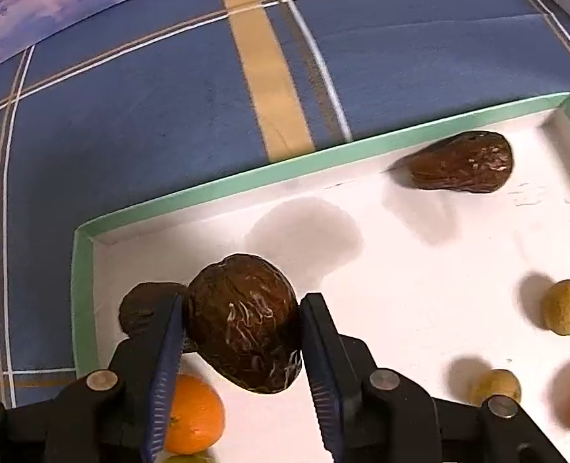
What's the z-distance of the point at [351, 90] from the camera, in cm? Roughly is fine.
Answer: 22 centimeters.
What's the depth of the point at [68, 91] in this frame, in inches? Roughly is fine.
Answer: 10 inches.
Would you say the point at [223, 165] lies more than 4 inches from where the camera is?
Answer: Yes.
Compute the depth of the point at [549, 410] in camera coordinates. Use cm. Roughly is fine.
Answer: 16 centimeters.
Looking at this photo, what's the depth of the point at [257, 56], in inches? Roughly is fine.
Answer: 9 inches.
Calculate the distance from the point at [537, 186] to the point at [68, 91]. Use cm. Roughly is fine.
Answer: 33 centimeters.
